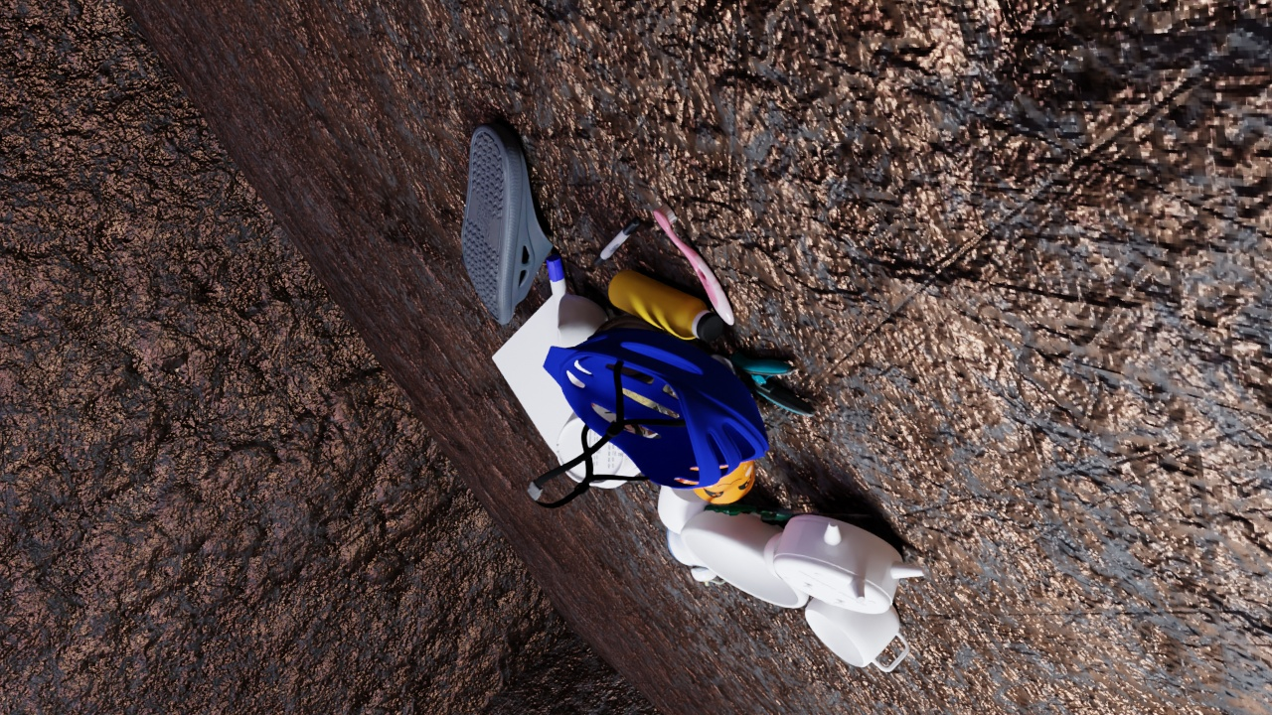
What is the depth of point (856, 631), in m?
1.02
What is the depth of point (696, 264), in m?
0.85
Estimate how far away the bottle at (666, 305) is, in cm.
93.2
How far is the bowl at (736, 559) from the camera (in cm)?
115.0
